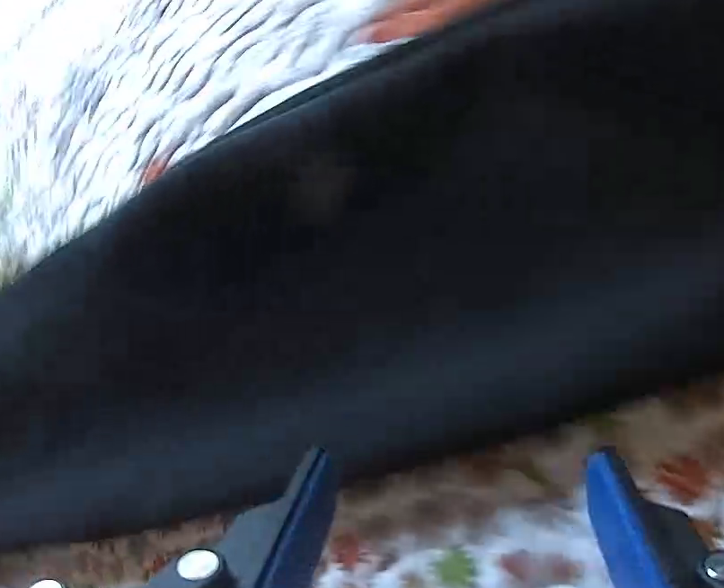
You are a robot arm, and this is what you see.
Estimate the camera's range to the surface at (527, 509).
~0.129 meters
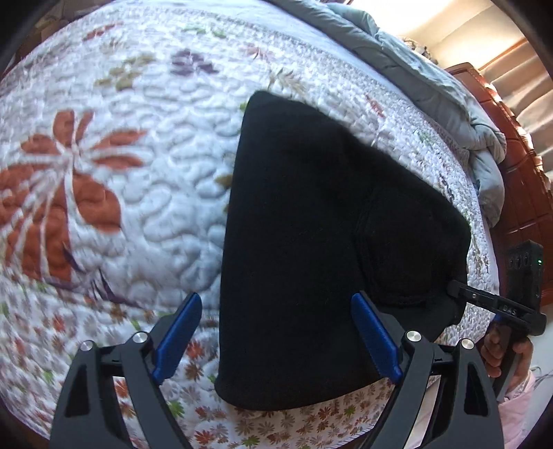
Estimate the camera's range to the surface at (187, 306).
~0.093 meters
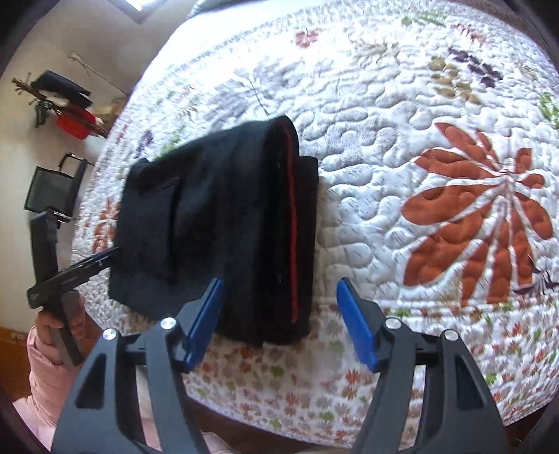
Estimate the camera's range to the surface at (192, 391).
~0.184 meters
